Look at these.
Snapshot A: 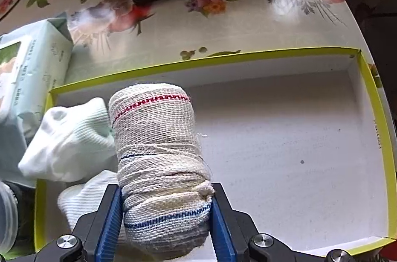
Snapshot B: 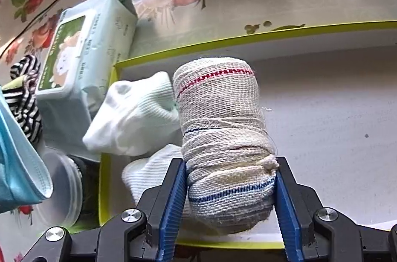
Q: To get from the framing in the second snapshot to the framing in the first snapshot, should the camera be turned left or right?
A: right
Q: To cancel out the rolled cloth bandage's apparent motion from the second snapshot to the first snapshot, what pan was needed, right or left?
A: left
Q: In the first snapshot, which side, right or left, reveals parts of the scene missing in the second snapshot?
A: right
